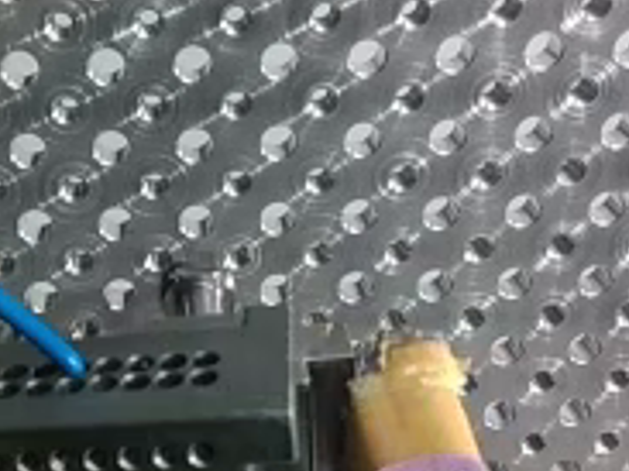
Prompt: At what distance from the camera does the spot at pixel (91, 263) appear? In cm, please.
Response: 30.0 centimeters

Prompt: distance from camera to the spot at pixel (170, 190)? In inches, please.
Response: 11.6 inches

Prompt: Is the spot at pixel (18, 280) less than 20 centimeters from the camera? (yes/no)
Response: no

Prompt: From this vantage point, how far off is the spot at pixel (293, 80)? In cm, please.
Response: 28.6 centimeters

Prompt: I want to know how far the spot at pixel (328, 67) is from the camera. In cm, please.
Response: 28.6 centimeters

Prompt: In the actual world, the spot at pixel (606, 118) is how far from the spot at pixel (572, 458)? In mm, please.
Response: 118 millimeters

